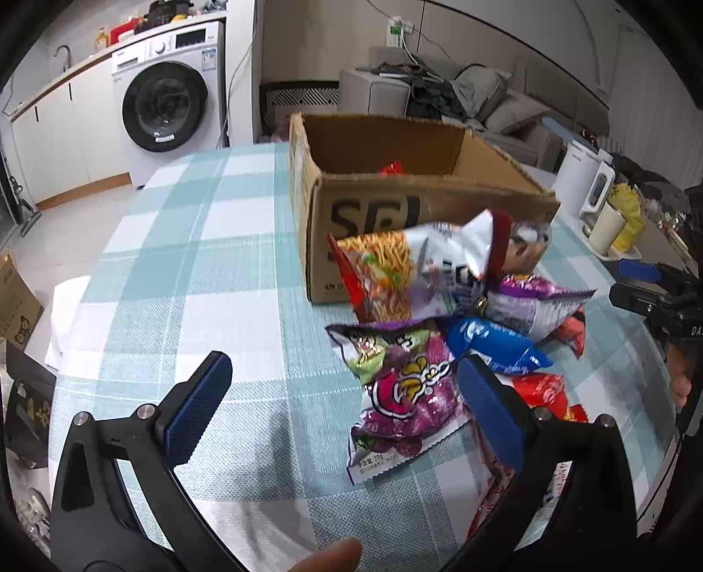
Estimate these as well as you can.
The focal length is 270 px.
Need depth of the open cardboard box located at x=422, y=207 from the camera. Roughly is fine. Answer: Depth: 20 cm.
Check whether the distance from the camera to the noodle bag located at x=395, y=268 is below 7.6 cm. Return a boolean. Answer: False
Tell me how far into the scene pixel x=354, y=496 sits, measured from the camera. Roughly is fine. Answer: 15 cm or so.
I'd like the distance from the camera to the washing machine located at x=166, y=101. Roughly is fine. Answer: That's 118 cm.
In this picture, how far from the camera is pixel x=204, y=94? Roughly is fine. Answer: That's 121 cm.
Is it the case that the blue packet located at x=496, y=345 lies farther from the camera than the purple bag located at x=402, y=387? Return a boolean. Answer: True
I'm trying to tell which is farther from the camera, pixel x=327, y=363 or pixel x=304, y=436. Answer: pixel x=327, y=363
